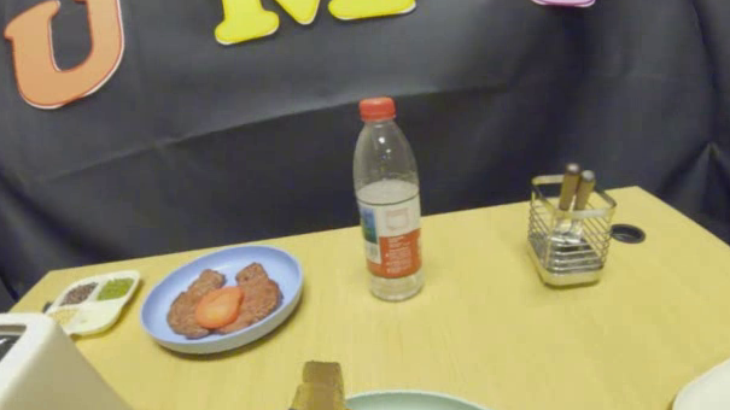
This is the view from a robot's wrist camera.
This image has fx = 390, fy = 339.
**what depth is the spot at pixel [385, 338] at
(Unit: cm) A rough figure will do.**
around 36 cm

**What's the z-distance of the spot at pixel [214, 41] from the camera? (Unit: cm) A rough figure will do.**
around 62 cm

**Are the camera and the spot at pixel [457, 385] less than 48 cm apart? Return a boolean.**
true

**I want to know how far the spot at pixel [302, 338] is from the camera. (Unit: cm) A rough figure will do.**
around 37 cm

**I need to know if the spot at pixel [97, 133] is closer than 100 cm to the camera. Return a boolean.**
true

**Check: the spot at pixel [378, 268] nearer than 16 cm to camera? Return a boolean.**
false

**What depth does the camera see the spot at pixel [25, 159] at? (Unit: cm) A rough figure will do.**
around 60 cm

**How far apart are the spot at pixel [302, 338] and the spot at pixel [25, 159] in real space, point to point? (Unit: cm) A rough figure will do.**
around 76 cm

